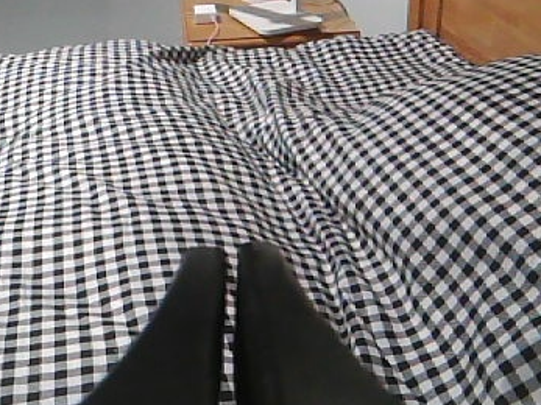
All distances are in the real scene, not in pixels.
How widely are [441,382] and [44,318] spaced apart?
0.362 meters

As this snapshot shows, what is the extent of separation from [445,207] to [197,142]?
38.2cm

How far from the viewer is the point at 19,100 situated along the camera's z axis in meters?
1.230

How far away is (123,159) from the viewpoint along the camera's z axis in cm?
100.3

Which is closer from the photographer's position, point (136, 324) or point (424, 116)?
point (136, 324)

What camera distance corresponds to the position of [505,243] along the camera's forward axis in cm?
73.2

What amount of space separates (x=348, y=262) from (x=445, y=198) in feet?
0.412

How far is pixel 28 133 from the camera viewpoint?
1.121 m

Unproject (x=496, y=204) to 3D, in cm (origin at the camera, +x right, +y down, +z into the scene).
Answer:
(21.8, 0.1, 77.0)

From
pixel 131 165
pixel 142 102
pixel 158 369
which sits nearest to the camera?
pixel 158 369

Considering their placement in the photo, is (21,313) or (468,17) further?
(468,17)

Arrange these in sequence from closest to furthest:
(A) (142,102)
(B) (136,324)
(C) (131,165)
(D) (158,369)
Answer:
1. (D) (158,369)
2. (B) (136,324)
3. (C) (131,165)
4. (A) (142,102)

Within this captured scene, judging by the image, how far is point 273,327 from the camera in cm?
9.2

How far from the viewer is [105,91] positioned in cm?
121.7

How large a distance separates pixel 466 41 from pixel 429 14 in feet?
0.565

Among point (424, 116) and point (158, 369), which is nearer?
point (158, 369)

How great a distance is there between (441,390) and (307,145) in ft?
1.398

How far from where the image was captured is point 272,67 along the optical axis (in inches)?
55.55

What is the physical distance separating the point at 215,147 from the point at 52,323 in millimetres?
388

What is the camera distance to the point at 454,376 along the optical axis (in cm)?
69.0

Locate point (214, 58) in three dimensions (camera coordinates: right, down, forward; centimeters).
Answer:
(-10.8, -27.8, 147.0)

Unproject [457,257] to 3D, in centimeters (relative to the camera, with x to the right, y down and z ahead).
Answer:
(17.6, 5.1, 75.5)

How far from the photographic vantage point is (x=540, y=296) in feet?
2.228
